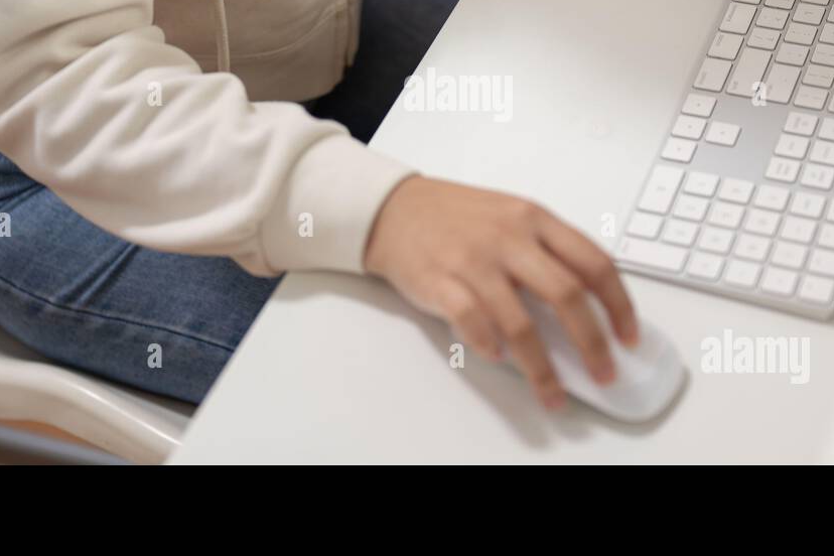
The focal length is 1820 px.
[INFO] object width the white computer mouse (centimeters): 5.6
